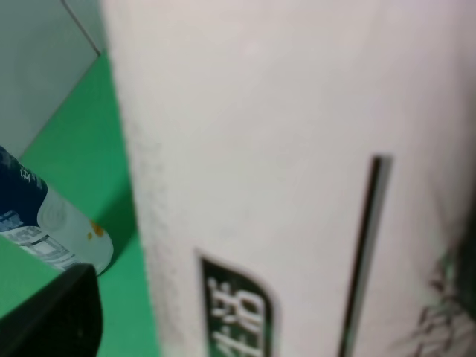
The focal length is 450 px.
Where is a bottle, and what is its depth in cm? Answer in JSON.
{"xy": [39, 219], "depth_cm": 33.6}
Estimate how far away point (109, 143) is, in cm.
48.4
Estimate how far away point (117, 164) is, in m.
0.464
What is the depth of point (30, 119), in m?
0.536
